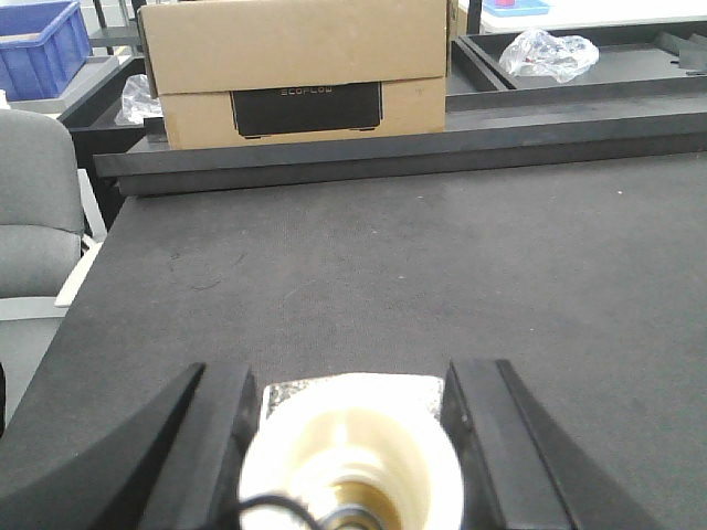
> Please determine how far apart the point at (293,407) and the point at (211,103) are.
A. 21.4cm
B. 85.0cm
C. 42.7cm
B.
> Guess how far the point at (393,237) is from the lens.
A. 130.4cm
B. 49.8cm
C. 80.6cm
C.
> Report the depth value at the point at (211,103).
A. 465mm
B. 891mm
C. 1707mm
B.
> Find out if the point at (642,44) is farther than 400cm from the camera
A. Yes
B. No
B.
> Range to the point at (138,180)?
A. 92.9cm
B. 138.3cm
A.
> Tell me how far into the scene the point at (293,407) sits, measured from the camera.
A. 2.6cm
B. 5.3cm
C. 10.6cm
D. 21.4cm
C.
